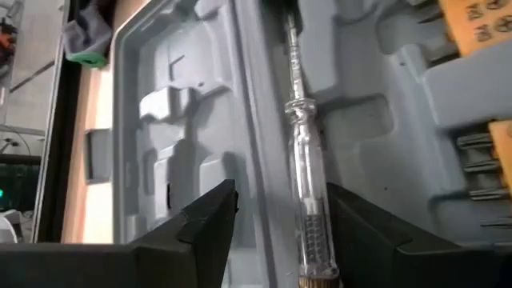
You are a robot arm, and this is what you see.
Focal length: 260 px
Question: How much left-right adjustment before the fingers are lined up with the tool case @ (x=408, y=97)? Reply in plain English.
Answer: The sideways correction needed to align the end effector with the tool case @ (x=408, y=97) is 3.9 cm to the right.

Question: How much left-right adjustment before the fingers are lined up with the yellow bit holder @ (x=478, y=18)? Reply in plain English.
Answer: The sideways correction needed to align the end effector with the yellow bit holder @ (x=478, y=18) is 5.3 cm to the right.

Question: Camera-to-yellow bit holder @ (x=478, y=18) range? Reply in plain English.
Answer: The camera is separated from the yellow bit holder @ (x=478, y=18) by 7.3 cm.

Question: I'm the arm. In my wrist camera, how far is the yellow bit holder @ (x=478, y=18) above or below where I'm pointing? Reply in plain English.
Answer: In the wrist view, the vertical jog that puts the tool tip in line with the yellow bit holder @ (x=478, y=18) is 6.5 cm up.

